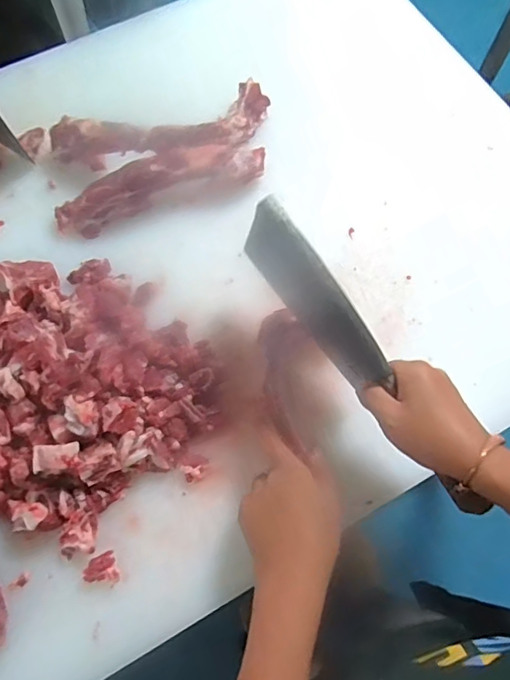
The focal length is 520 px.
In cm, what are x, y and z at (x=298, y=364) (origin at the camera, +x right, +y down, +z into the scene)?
(4.9, 2.7, 58.2)

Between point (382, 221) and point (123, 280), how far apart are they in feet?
1.085

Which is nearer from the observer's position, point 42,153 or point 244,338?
point 244,338

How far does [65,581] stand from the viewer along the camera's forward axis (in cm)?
52.2

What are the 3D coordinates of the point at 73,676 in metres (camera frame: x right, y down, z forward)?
(-0.177, 0.329, 0.505)

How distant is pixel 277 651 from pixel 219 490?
17.5 centimetres

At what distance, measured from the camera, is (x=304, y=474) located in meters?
0.493

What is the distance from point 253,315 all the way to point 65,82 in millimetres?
451

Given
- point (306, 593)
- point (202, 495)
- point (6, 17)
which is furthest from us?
point (6, 17)

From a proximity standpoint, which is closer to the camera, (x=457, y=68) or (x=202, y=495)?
(x=202, y=495)

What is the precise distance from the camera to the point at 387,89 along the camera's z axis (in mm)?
737

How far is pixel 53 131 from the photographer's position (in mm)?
659

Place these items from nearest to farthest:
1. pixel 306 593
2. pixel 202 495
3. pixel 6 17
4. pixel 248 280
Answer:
pixel 306 593
pixel 202 495
pixel 248 280
pixel 6 17

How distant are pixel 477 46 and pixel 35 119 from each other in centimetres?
180.3

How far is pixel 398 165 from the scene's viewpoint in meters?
0.681

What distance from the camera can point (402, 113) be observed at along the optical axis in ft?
2.363

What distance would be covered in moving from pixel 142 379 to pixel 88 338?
0.073 meters

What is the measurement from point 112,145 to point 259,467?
1.412 ft

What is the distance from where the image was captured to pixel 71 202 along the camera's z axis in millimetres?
643

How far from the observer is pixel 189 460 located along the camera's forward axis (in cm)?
55.3

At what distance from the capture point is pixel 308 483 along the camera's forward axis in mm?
489

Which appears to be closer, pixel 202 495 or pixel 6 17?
pixel 202 495

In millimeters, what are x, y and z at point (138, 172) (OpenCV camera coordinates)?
(-138, -200, 616)
